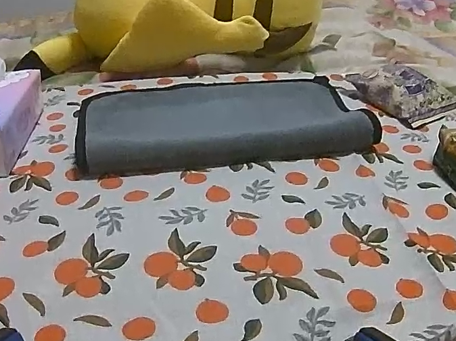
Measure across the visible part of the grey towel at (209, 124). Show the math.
Real span ~ 30.4 cm
Edges: (77, 134), (371, 113)
Span in pixels = sqrt((371 - 77)**2 + (134 - 113)**2) = 295 px
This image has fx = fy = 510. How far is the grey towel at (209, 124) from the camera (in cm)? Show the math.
Distance from the camera = focal length * real span / span in pixels = 510 * 30.4 / 295 = 52.6 cm
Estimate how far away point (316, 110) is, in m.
0.554
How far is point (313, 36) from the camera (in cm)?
77.5
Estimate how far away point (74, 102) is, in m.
0.619
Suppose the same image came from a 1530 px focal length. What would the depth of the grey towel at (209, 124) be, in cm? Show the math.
Distance from the camera = focal length * real span / span in pixels = 1530 * 30.4 / 295 = 157.7 cm
